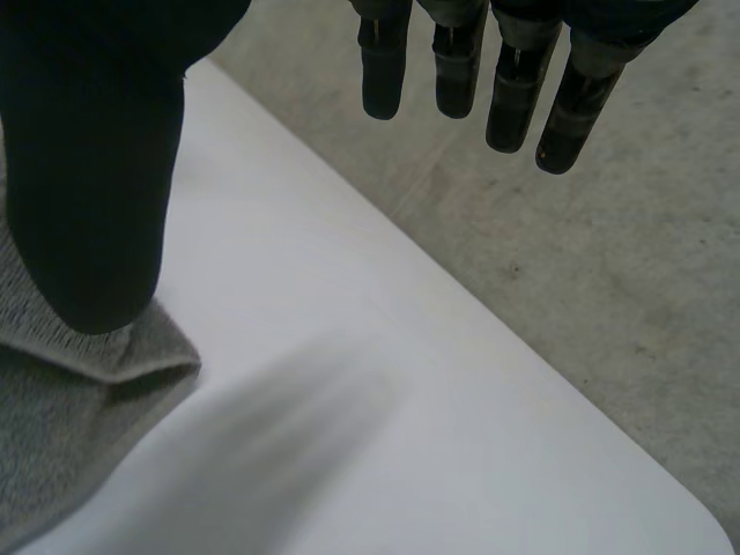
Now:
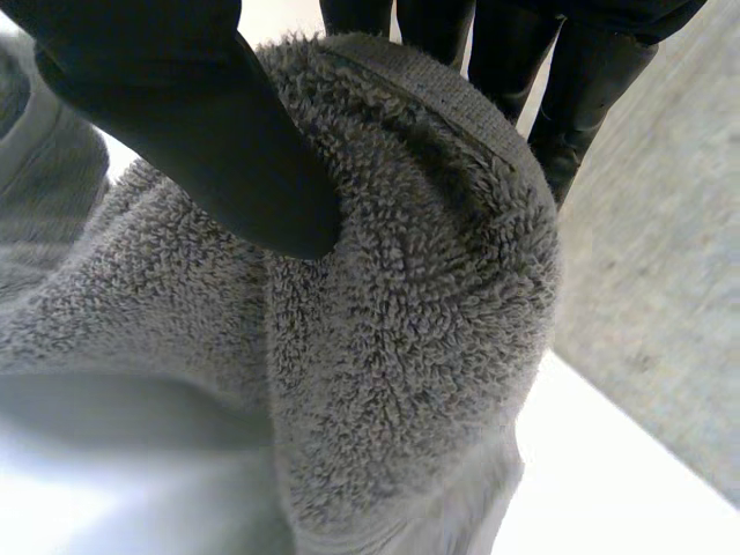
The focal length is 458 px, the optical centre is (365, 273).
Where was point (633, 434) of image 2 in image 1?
[501, 333]
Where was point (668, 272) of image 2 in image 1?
[538, 190]
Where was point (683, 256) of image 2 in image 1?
[550, 175]
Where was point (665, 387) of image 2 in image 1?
[530, 293]
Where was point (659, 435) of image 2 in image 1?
[523, 333]
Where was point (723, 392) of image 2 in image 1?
[573, 295]
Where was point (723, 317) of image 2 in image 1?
[578, 230]
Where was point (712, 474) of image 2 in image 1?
[561, 362]
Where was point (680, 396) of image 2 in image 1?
[541, 299]
